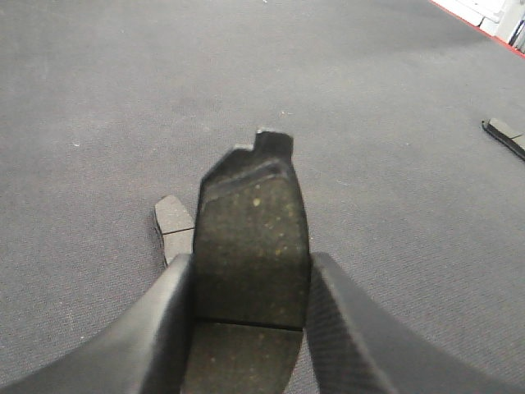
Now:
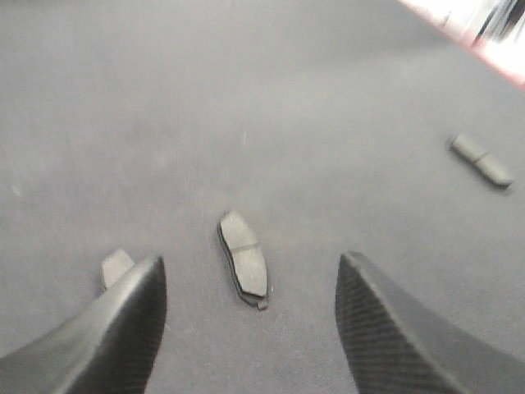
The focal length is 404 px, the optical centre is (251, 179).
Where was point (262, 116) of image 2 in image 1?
[299, 94]
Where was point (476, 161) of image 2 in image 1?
[512, 138]
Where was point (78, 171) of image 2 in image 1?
[130, 132]
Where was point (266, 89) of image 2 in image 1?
[303, 73]
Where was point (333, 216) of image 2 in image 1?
[370, 180]
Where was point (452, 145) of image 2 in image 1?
[487, 125]
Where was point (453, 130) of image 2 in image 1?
[488, 112]
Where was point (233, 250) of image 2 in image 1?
hidden
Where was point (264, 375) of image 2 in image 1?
hidden
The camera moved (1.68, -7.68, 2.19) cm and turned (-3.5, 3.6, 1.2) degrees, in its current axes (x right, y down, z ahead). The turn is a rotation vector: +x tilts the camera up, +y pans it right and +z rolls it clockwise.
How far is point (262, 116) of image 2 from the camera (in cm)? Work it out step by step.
In image 1: (299, 94)
Lens distortion: small
Without the rotation = (299, 94) rotated by (3.5, -3.6, -1.2) degrees = (272, 68)
Disparity in y = 68 − 116 = -48 px
Pixels from centre = 68 − 179 = -111 px
Depth = (focal length × move down − pixels from centre × move ahead) ÷ disparity = (404 × (-7.68) − (-111) × 2.19) ÷ (-48) = (-3102.72 − (-243.09)) ÷ (-48) = -2859.63 ÷ (-48) = 59.6 cm
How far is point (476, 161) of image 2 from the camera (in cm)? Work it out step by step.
In image 1: (512, 138)
Lens distortion: small
Without the rotation = (512, 138) rotated by (3.5, -3.6, -1.2) degrees = (478, 110)
Disparity in y = 110 − 161 = -51 px
Pixels from centre = 110 − 179 = -69 px
Depth = (focal length × move down − pixels from centre × move ahead) ÷ disparity = (404 × (-7.68) − (-69) × 2.19) ÷ (-51) = (-3102.72 − (-151.11)) ÷ (-51) = -2951.61 ÷ (-51) = 57.9 cm
